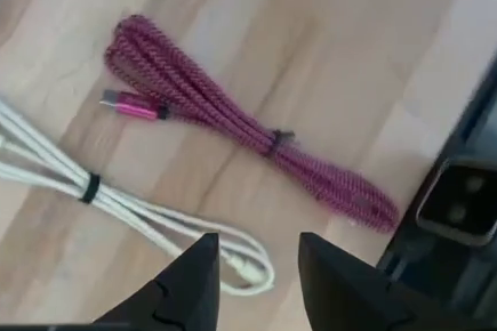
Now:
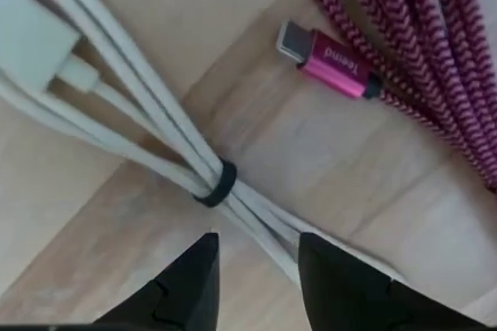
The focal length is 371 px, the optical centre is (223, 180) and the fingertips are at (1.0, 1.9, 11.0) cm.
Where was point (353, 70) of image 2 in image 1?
[148, 105]
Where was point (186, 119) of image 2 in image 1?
[62, 154]
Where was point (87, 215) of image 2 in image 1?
[15, 229]
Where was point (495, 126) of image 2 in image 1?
[234, 114]
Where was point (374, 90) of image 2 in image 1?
[164, 114]
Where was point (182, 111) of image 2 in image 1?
[58, 149]
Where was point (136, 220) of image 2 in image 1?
[48, 227]
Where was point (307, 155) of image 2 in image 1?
[147, 162]
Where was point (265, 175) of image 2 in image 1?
[126, 180]
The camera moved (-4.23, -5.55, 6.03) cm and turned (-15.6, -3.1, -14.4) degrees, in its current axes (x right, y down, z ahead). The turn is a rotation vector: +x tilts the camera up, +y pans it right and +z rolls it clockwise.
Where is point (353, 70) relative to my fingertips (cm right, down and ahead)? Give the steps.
In image 1: (148, 105)
Lens distortion: small
Without the rotation = (148, 105) rotated by (15.6, 3.1, 14.4) degrees = (198, -23)
Parallax in x = 198 - 353 = -155 px
Pixels from centre = 198 - 223 = -25 px
Depth = (focal length × move right - pixels from centre × move ahead) / parallax = (371 × (-4.23) - (-25) × 6.03) / (-155) = (-1569.33 - (-150.75)) / (-155) = -1418.58 / (-155) = 9.2 cm
Right of the camera = (x - centre x) × depth / focal length = (353 - 223) × 9.2 / 371 = 3.2 cm
Down from the camera = (y - centre y) × depth / focal length = (70 - 180) × 9.2 / 371 = -2.7 cm
Offset = (right, down, depth) - fingertips = (3.2, -2.7, 9.2) - (1.0, 1.9, 11.0) = (2.2, -4.6, -1.8) cm
If I closed now, would that point be between the fingertips? no
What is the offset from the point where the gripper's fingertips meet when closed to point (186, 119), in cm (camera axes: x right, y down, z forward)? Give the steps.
In image 1: (62, 154)
Lens distortion: small
Without the rotation = (62, 154) rotated by (15.6, 3.1, 14.4) degrees = (100, 11)
Parallax in y = 11 - 119 = -108 px
Pixels from centre = 11 - 180 = -169 px
Depth = (focal length × move down - pixels from centre × move ahead) / parallax = (371 × (-5.55) - (-169) × 6.03) / (-108) = (-2059.05 - (-1019.07)) / (-108) = -1039.98 / (-108) = 9.6 cm
Right of the camera = (x - centre x) × depth / focal length = (186 - 223) × 9.6 / 371 = -1.0 cm
Down from the camera = (y - centre y) × depth / focal length = (119 - 180) × 9.6 / 371 = -1.6 cm
Offset = (right, down, depth) - fingertips = (-1.0, -1.6, 9.6) - (1.0, 1.9, 11.0) = (-2.0, -3.5, -1.4) cm
If I closed now, would that point be between the fingertips? no
